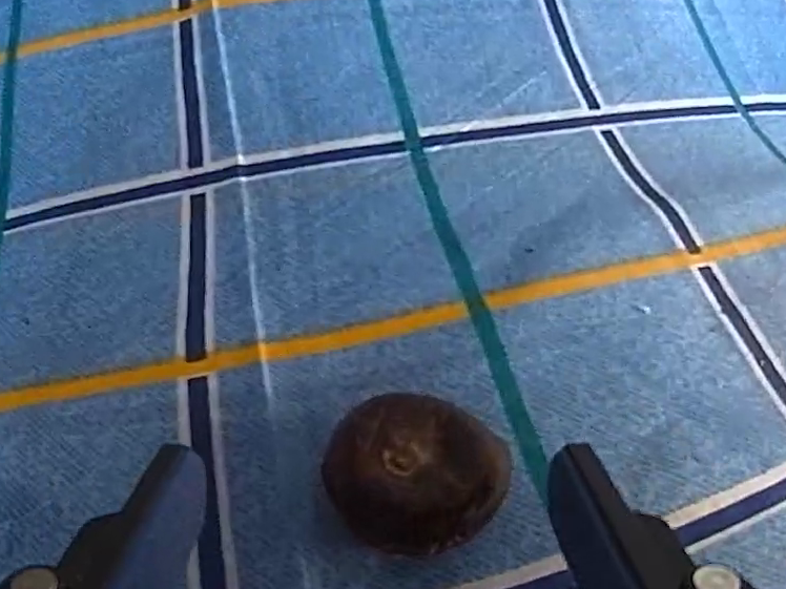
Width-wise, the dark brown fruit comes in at 4 centimetres.
